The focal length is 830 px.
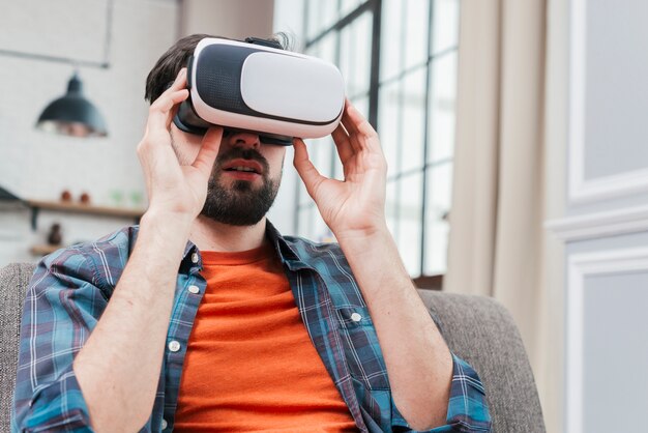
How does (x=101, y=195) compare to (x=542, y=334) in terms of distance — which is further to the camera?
(x=101, y=195)

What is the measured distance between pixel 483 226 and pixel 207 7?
336 centimetres

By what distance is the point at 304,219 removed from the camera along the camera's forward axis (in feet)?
16.1

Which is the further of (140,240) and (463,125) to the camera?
(463,125)

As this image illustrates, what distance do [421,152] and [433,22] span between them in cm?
53

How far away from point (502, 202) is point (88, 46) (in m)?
3.91

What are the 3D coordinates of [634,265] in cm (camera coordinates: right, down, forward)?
(59, 9, 158)

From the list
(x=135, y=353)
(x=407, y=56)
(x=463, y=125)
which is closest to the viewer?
(x=135, y=353)

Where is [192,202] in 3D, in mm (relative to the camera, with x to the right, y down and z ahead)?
(-182, -19, 1145)

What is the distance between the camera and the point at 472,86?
8.55 feet

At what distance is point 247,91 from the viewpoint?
108 centimetres

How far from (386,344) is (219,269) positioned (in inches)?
11.6

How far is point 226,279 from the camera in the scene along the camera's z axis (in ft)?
4.15

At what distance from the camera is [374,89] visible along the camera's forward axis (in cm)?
392

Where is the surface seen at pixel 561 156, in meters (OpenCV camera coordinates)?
(0.61, -0.15, 2.15)

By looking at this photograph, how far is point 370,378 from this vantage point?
123cm

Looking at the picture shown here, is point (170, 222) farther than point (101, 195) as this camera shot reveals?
No

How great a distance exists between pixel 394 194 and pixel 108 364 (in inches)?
108

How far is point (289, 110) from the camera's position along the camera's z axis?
3.62 feet

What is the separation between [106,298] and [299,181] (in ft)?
12.9

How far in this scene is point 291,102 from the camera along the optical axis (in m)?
1.10

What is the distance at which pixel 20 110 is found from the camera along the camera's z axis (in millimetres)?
5219

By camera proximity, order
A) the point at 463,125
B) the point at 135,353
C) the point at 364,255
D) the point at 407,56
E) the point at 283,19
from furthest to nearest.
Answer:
1. the point at 283,19
2. the point at 407,56
3. the point at 463,125
4. the point at 364,255
5. the point at 135,353
